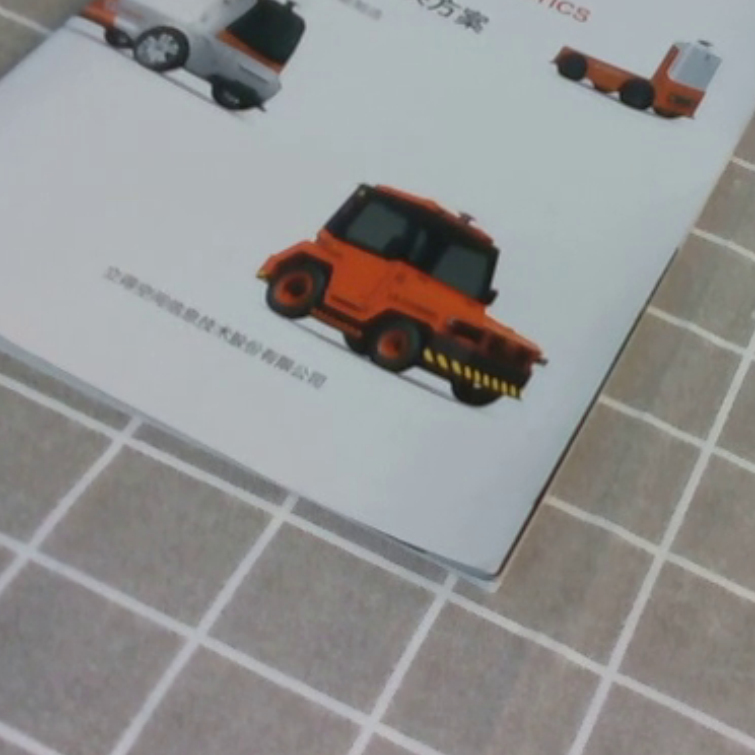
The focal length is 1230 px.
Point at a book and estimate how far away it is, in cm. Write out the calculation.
Location: (341, 193)
Edges: (92, 0), (656, 282)
Size in pixels = sqrt((656 - 92)^2 + (282 - 0)^2) = 631 px
Actual size ≈ 21.1 cm
Depth = focal length * actual size / size in pixels = 1230 * 21.1 / 631 = 41.1 cm
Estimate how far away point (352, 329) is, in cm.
36.3
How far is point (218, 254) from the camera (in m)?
0.368
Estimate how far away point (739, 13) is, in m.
0.480
